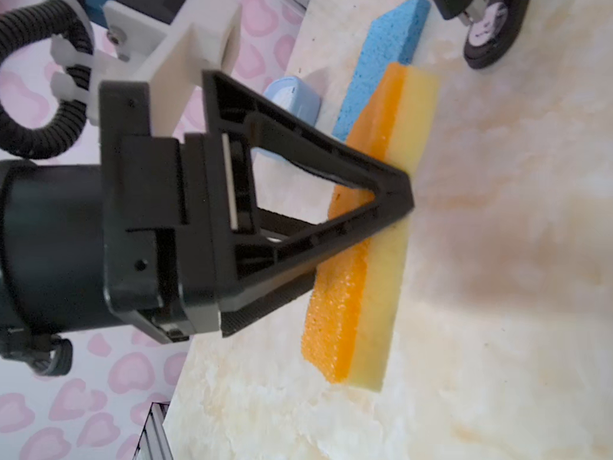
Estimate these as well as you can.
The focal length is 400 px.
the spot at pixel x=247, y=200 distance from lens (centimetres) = 12.4
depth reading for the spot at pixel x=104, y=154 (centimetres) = 11.3
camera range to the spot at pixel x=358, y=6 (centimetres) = 51.0
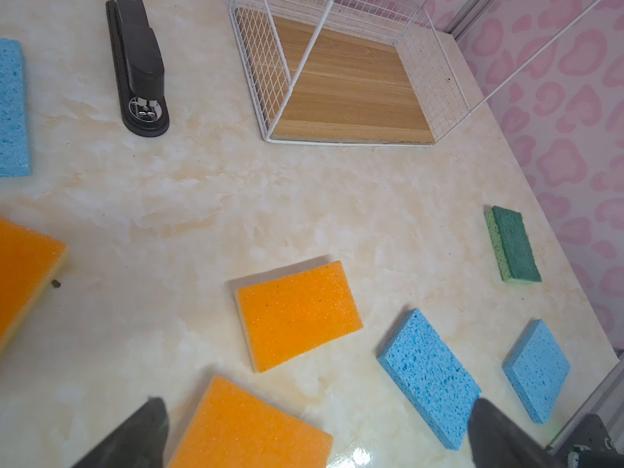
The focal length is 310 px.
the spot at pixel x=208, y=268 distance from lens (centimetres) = 29.0
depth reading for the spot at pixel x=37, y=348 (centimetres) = 21.9
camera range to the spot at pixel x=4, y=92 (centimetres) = 25.6
